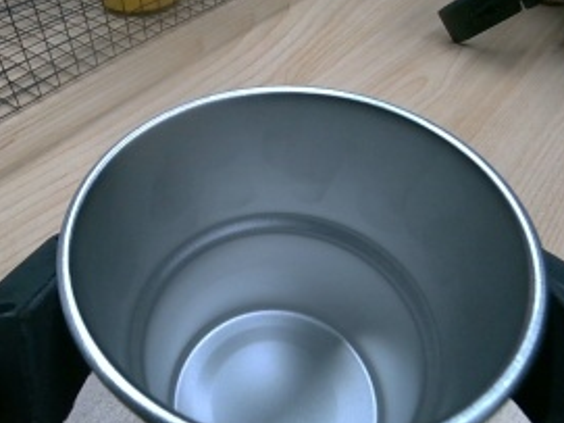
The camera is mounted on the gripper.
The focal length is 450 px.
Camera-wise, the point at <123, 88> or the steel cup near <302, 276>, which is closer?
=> The steel cup near <302, 276>.
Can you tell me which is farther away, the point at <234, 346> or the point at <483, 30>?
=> The point at <483, 30>.
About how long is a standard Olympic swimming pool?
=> 50 metres
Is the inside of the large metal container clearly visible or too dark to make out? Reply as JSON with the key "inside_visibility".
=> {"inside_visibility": "clearly visible"}
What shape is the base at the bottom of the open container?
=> The base is round.
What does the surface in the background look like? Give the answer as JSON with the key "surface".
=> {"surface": "light wood grain"}
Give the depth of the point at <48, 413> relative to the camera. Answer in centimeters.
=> 6.4 centimetres.
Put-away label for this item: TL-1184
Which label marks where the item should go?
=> The item should go to the place labelled TL-1184.
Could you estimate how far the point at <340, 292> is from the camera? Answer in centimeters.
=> 11.4 centimetres.
